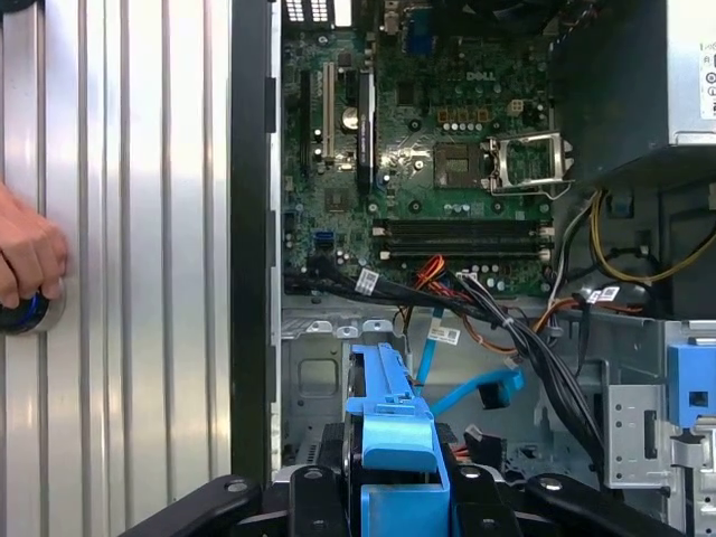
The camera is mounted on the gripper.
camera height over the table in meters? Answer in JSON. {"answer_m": 0.417}
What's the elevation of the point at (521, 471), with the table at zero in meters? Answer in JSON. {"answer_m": 0.036}
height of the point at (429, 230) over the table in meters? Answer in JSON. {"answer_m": 0.023}
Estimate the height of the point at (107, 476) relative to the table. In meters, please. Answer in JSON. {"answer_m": 0.000}
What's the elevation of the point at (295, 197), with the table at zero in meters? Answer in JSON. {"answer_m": 0.017}
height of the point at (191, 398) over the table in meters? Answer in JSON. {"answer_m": 0.000}
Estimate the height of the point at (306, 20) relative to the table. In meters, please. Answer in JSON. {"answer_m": 0.027}
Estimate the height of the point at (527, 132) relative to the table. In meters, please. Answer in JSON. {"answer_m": 0.020}
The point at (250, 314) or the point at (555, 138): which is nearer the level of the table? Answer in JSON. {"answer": "point at (555, 138)"}
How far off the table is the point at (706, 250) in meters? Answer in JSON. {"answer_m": 0.062}
